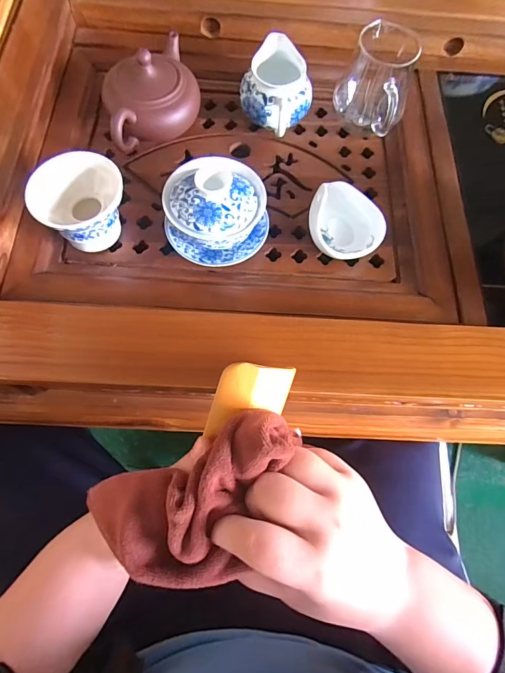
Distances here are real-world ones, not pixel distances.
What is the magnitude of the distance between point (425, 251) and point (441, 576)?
297 mm

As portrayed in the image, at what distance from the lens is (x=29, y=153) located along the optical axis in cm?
40.0

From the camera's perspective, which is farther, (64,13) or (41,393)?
(64,13)

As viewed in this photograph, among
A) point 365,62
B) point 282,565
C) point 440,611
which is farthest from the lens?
point 365,62

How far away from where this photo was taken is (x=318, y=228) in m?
0.378

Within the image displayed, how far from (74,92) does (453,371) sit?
523 millimetres

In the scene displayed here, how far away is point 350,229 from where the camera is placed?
16.04 inches

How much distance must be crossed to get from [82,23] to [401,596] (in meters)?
0.682

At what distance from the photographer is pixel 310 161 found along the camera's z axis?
1.478 feet

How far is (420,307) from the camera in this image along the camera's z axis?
1.238 feet

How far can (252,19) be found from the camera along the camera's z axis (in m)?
0.496

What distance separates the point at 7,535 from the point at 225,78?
0.611 m

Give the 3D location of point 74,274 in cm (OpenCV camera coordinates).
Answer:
(-17.7, -6.2, 38.2)

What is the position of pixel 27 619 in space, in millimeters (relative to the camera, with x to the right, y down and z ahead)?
(-154, 194, 264)

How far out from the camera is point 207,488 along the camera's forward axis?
0.760ft

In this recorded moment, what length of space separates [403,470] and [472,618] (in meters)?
0.263

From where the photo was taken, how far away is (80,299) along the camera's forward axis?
0.365 meters

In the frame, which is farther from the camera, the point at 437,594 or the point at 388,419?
the point at 388,419

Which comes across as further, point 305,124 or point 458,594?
point 305,124

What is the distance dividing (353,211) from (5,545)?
21.05 inches

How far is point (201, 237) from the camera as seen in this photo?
1.123 ft

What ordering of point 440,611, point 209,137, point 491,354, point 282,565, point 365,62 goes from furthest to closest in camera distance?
1. point 209,137
2. point 365,62
3. point 491,354
4. point 440,611
5. point 282,565

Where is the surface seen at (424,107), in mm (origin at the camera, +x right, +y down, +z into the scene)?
(212, -283, 476)
